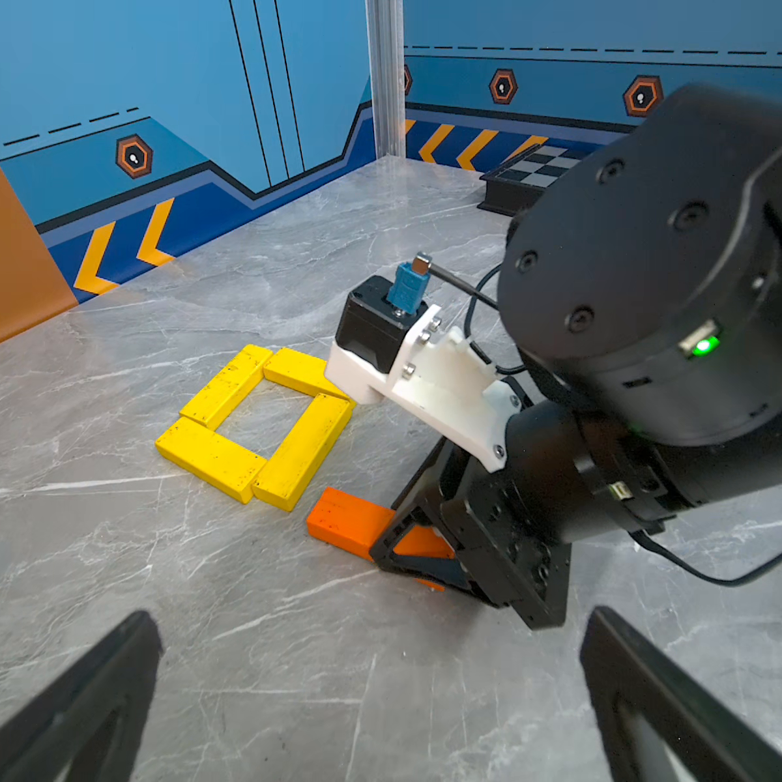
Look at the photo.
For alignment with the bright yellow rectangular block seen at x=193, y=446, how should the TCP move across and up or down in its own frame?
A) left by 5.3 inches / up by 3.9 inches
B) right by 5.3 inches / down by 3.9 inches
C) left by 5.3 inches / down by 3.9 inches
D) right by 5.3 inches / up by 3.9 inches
C
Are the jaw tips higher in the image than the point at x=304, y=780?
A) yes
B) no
A
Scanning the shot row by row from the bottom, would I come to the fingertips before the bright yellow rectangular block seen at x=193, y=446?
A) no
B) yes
B
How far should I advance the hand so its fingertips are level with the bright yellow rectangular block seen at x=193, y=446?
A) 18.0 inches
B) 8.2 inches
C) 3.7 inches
B
